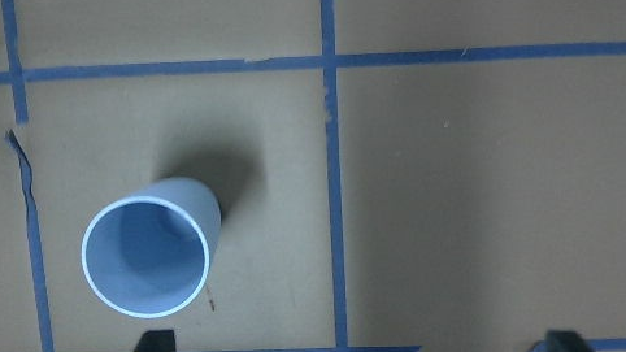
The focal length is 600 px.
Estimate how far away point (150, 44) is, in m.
0.40
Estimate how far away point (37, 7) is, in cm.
39.5
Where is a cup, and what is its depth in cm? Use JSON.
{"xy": [162, 221], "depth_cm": 41.3}
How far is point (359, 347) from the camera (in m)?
0.44
